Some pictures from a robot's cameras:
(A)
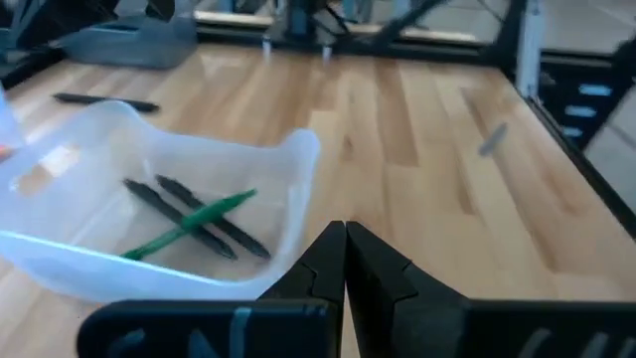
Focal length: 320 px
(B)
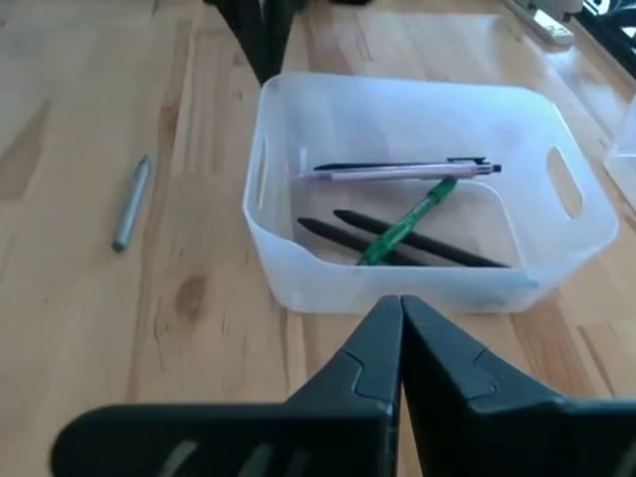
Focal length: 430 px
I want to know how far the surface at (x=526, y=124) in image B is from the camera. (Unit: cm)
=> 29.1 cm.
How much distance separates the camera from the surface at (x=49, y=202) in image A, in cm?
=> 23.6 cm.
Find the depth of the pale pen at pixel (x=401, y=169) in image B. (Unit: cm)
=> 31.7 cm.
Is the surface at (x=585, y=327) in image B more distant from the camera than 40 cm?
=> No.
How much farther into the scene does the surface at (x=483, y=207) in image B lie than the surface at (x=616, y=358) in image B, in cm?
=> 7.7 cm.
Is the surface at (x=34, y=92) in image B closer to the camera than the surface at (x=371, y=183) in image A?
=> No.
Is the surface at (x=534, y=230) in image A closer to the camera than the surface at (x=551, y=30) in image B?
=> Yes.
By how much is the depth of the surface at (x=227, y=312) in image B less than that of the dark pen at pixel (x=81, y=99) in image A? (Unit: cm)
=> 15.4 cm.
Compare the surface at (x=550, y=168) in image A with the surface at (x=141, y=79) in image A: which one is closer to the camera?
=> The surface at (x=550, y=168) in image A.
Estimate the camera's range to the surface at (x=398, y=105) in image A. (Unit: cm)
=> 45.4 cm.
